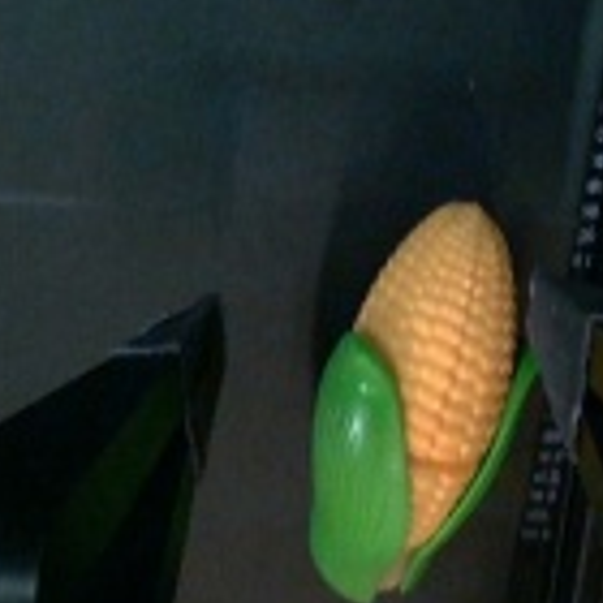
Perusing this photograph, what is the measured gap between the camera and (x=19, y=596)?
0.073 metres

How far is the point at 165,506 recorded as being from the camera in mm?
120

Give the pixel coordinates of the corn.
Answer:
(428, 398)

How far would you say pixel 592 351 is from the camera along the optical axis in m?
0.115

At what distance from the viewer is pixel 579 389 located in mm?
123

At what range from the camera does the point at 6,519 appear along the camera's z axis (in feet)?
0.255
